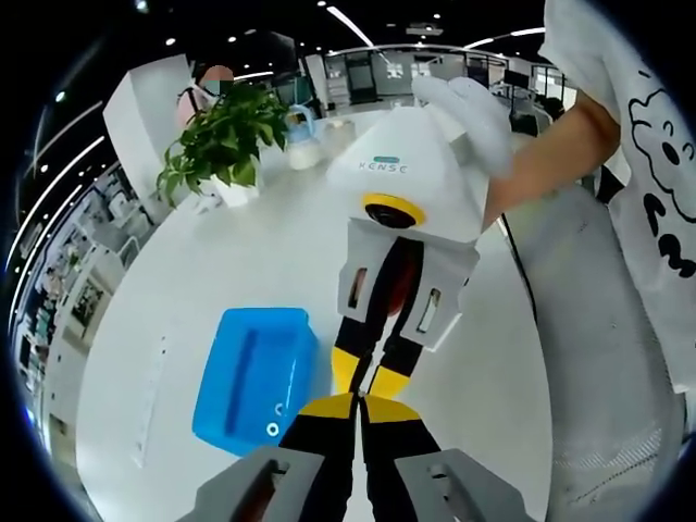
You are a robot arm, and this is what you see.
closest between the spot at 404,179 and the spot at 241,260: spot at 404,179
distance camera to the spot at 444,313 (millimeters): 137
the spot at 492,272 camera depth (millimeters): 302
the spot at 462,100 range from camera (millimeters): 72
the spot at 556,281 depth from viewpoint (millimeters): 244
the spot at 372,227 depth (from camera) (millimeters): 153
